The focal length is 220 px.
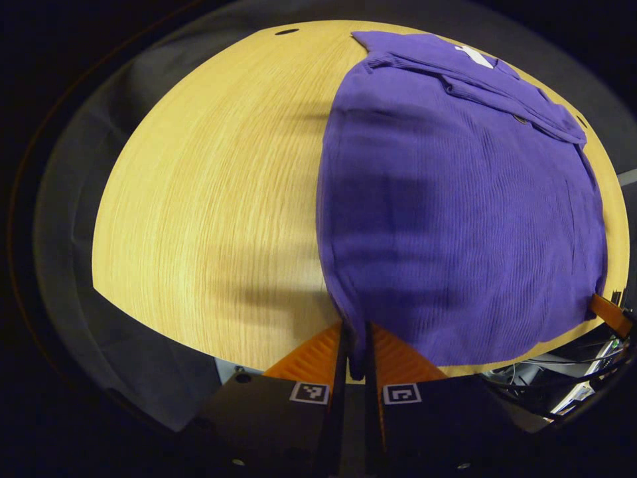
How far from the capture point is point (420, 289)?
0.411 feet

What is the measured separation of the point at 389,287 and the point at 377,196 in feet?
0.235

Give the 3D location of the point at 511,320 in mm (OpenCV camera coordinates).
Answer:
(147, 74, 102)

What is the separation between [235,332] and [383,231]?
0.144 metres

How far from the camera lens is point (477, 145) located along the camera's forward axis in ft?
0.439

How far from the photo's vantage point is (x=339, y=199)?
14.6cm

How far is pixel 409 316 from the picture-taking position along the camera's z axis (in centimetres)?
12.3

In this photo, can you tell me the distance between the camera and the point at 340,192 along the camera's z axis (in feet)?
0.483

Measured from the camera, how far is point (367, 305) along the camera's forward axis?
0.429 feet

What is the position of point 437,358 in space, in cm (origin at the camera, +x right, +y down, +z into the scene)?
(8.2, 10.0, 11.3)

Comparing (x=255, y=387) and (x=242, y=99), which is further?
(x=242, y=99)

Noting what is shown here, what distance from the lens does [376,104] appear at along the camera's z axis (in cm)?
15.5

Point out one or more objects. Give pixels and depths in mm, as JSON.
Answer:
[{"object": "shirt", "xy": [461, 219], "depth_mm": 127}, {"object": "counter", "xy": [208, 219], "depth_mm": 160}]

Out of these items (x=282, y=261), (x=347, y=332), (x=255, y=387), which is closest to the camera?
(x=255, y=387)

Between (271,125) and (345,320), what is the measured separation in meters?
0.190

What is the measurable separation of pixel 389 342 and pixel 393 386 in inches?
1.71

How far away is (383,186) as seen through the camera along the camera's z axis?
5.61 inches

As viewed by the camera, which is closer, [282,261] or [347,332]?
[347,332]
